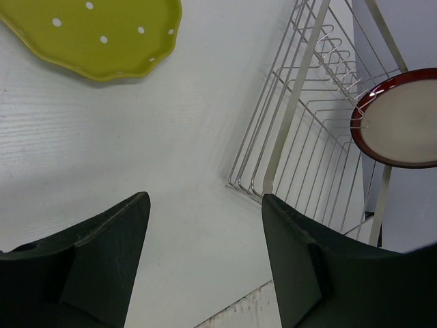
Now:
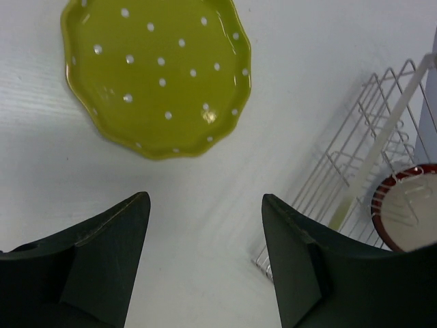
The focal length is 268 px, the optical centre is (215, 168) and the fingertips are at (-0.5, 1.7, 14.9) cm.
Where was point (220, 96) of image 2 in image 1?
[153, 18]
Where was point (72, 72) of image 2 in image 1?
out of view
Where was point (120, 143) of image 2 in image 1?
[58, 64]
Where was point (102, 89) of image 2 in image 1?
[23, 11]
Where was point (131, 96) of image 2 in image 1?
[59, 20]
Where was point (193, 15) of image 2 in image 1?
out of view
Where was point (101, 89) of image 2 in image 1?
[23, 11]
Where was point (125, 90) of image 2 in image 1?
[51, 14]
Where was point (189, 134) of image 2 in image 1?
[130, 56]
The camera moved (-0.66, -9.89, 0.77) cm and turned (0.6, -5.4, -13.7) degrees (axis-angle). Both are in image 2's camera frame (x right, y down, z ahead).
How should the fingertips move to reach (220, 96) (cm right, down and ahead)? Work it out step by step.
In image 1: (153, 18)
Lens distortion: small
With the camera's turn undone = (153, 18) rotated by (-0.6, 5.4, 13.7) degrees = (215, 16)
Parallax in y = 16 - 96 = -80 px
Pixels from centre = 16 - 168 = -152 px
Depth = (focal length * move down - pixels from centre * move ahead) / parallax = (268 * (-9.89) - (-152) * 0.77) / (-80) = (-2650.52 - (-117.04)) / (-80) = -2533.48 / (-80) = 31.7 cm
Right of the camera = (x - centre x) * depth / focal length = (220 - 215) * 31.7 / 268 = 0.6 cm
Down from the camera = (y - centre y) * depth / focal length = (96 - 168) * 31.7 / 268 = -8.5 cm
From the fingertips = (right, down, depth) - fingertips = (0.6, -8.5, 31.7) - (-0.5, 1.7, 14.9) = (1.1, -10.2, 16.8) cm
Would closing now pinch that exact spot? no
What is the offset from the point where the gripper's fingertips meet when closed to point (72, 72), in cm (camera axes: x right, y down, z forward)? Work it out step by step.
In image 1: out of view, so can't triangulate
Depth: about 22.3 cm
Right of the camera: about -12.1 cm
Down from the camera: about -8.0 cm
From the fingertips = (right, down, depth) - fingertips = (-12.1, -8.0, 22.3) - (-0.5, 1.7, 14.9) = (-11.6, -9.7, 7.4) cm
Would closing now pinch that exact spot? no
